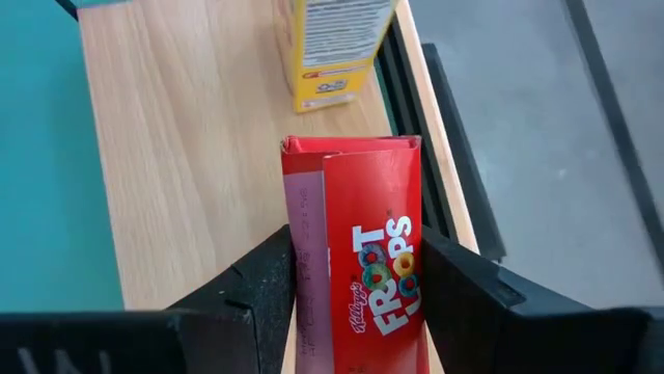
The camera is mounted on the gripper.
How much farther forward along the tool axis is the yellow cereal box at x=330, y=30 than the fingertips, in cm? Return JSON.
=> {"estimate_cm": 5.9}
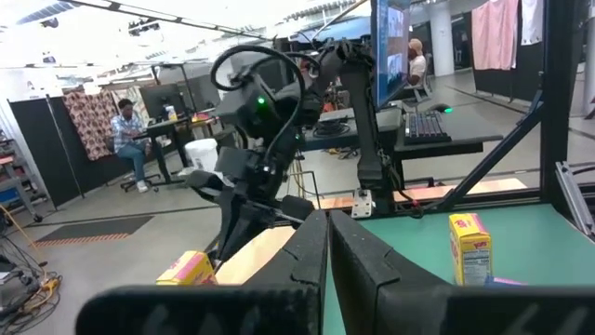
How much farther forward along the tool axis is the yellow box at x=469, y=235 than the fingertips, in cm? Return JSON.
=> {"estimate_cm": 27.7}
